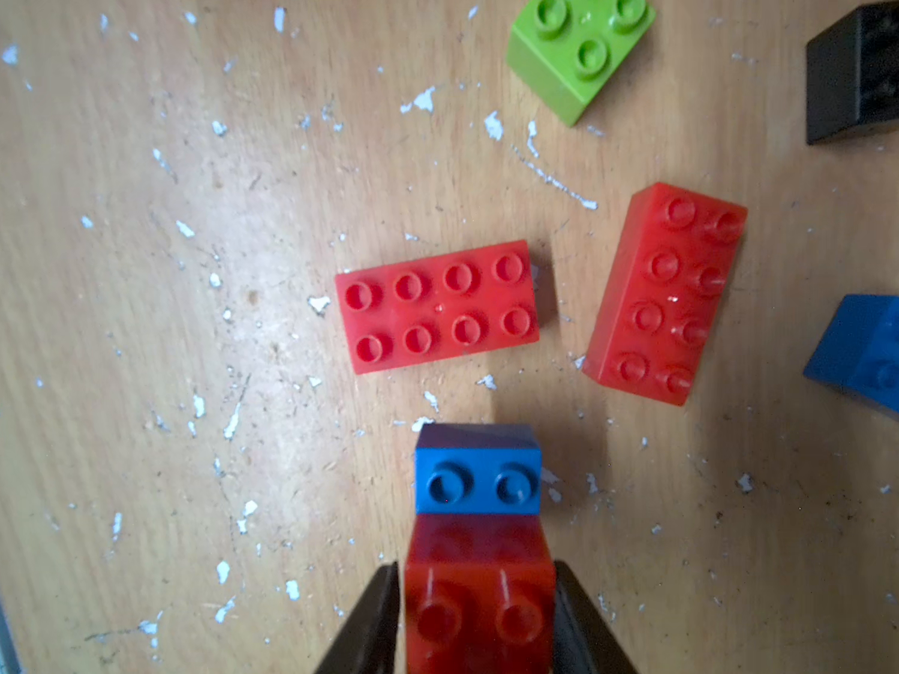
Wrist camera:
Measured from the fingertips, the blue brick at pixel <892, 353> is six inches away.
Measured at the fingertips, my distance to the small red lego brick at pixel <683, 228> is five inches.
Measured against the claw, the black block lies right.
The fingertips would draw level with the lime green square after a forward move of three inches.
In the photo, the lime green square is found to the right of the gripper.
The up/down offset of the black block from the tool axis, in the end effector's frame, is four inches up.
